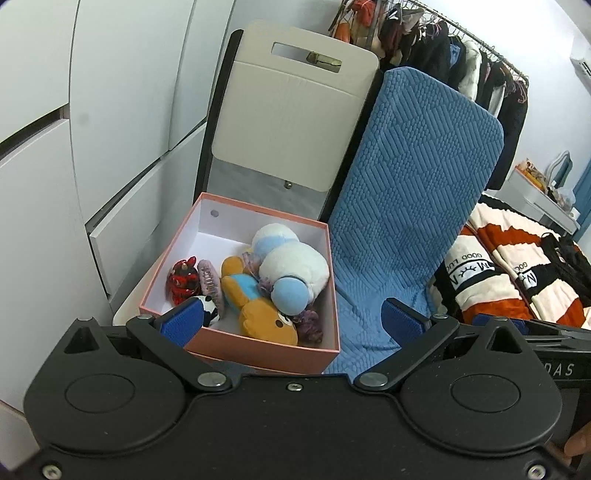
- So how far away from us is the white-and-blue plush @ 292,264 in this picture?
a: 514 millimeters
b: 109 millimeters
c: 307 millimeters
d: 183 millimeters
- a
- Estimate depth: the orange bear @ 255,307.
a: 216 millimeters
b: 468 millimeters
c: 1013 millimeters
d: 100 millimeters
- b
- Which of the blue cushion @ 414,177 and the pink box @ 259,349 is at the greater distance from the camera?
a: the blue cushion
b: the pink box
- a
